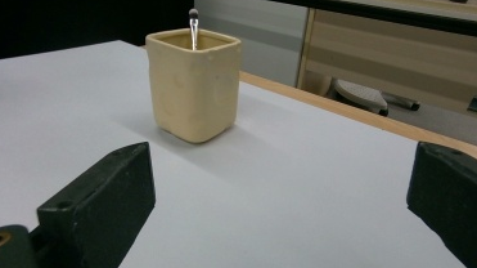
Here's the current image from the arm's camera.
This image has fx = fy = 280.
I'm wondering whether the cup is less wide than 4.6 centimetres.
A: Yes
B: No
B
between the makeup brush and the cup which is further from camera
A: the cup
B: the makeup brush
B
